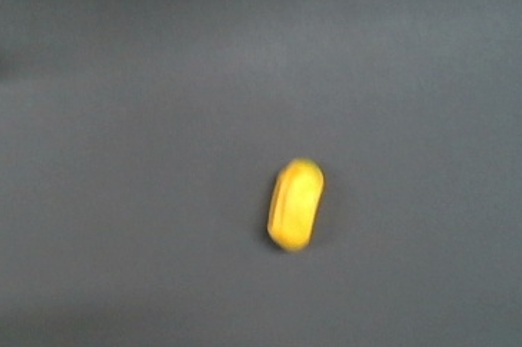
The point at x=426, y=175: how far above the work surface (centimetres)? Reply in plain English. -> Its height is 0.0 cm.
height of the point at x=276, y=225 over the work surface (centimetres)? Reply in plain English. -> Its height is 3.5 cm.
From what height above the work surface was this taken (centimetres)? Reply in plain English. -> It's 54.2 cm up.
